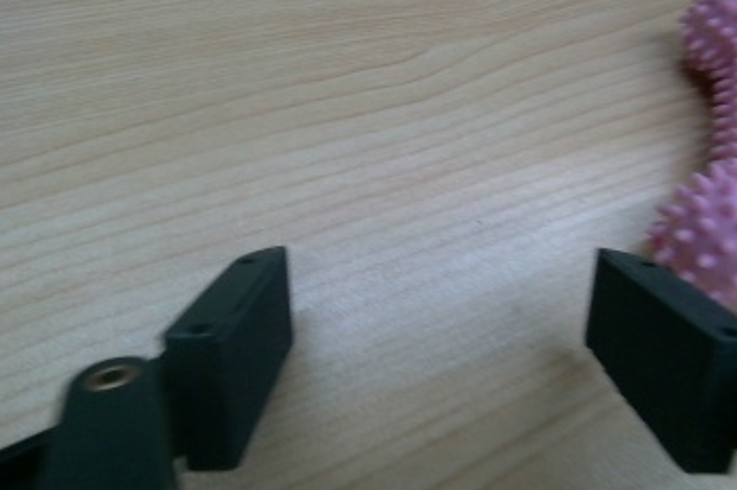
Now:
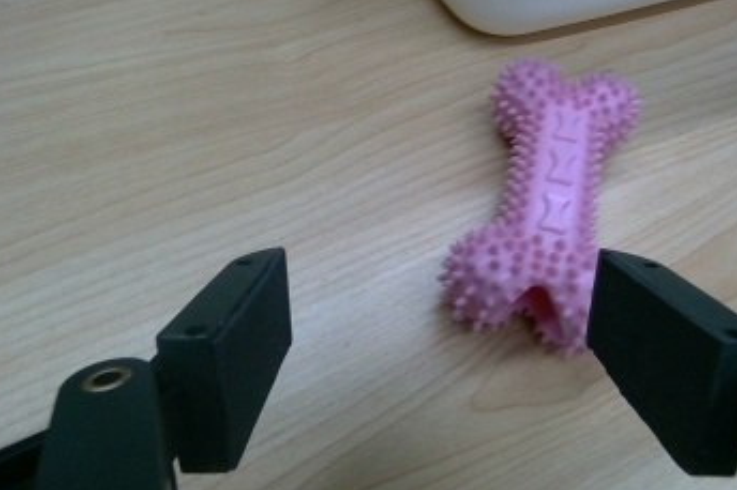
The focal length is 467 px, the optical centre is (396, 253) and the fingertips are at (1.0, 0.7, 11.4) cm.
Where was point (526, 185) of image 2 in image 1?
out of view
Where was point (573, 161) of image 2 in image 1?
out of view
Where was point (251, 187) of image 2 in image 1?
[377, 102]
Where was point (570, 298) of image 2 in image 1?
out of view
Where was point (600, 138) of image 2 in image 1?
out of view
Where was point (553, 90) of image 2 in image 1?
out of view
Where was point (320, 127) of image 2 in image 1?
[458, 42]
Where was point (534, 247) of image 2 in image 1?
out of view
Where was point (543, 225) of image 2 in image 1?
out of view
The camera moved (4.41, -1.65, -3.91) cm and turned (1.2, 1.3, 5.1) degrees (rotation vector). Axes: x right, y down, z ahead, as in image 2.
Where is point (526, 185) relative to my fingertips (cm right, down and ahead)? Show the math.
In image 1: out of view, so can't triangulate
Depth by eye: about 15.2 cm
Right of the camera = (x - centre x) * depth / focal length = (526 - 396) * 15.2 / 467 = 4.2 cm
Down from the camera = (y - centre y) * depth / focal length = (185 - 253) * 15.2 / 467 = -2.2 cm
Offset = (right, down, depth) - fingertips = (4.2, -2.2, 15.2) - (1.0, 0.7, 11.4) = (3.2, -2.9, 3.8) cm
Between the fingers? no
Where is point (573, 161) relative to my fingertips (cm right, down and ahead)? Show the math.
In image 1: out of view, so can't triangulate
Depth by eye: about 15.8 cm
Right of the camera = (x - centre x) * depth / focal length = (573 - 396) * 15.8 / 467 = 6.0 cm
Down from the camera = (y - centre y) * depth / focal length = (161 - 253) * 15.8 / 467 = -3.1 cm
Offset = (right, down, depth) - fingertips = (6.0, -3.1, 15.8) - (1.0, 0.7, 11.4) = (5.0, -3.8, 4.4) cm
Between the fingers? no
